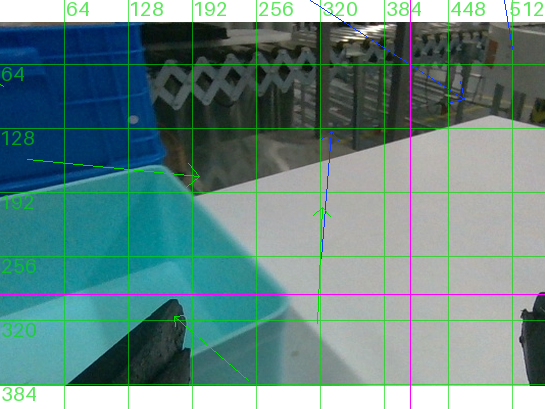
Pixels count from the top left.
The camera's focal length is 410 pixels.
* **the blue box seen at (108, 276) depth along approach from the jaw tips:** 247mm
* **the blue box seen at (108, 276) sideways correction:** 217mm to the left
